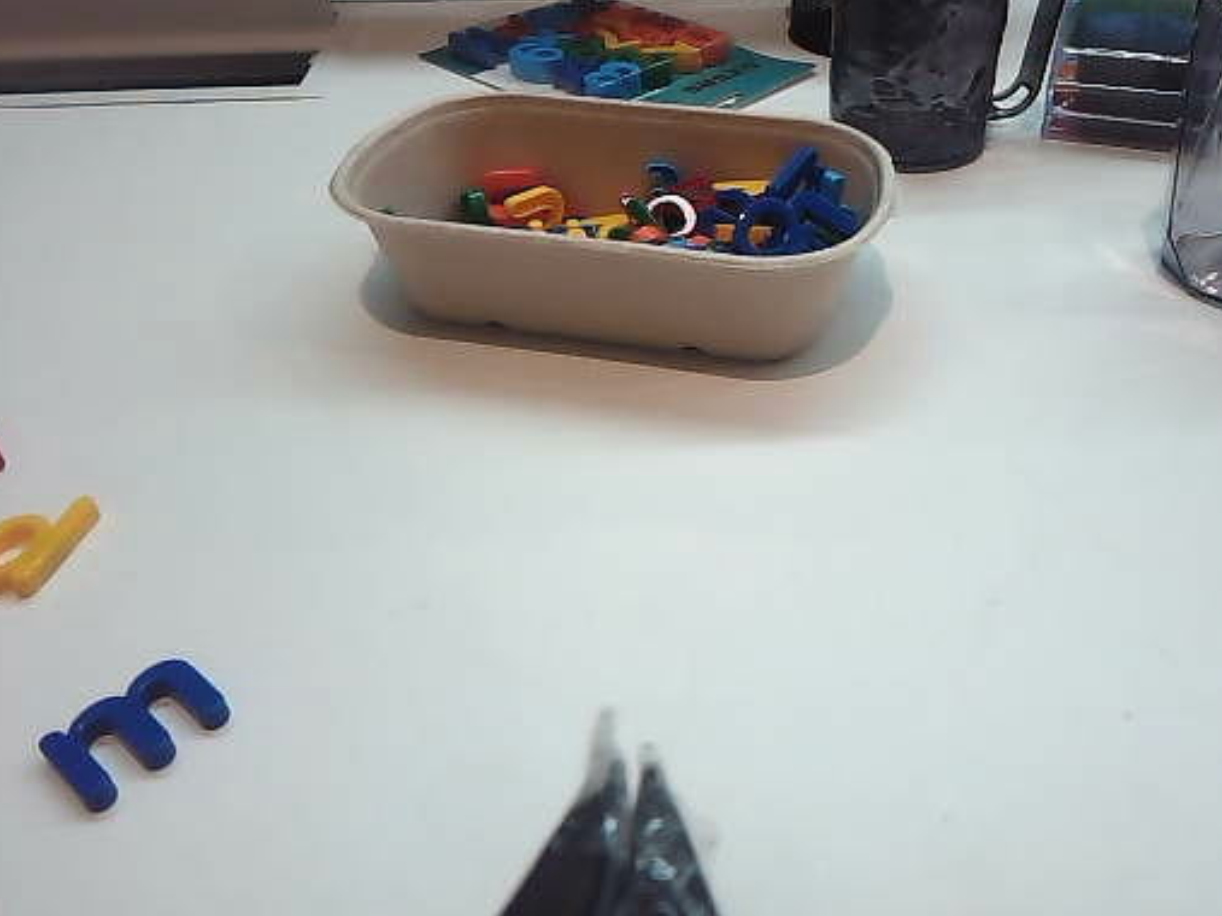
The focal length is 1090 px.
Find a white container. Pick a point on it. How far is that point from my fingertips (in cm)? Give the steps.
Where the fingertips would meet: at (627, 782), depth ≈ 9.6 cm
White container: at (531, 280), depth ≈ 34.9 cm
Ahead = object depth − fingertip depth = 34.9 − 9.6 = 25.3 cm
Right of the fingertips ≈ -5.4 cm
Down from the fingertips ≈ -6.1 cm
Distance = √(ahead² + right² + down²) = √(25.3² + (-5.4)² + (-6.1)²) = 26.6 cm
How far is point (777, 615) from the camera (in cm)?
27.5
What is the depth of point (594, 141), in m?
0.426
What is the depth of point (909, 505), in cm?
30.9
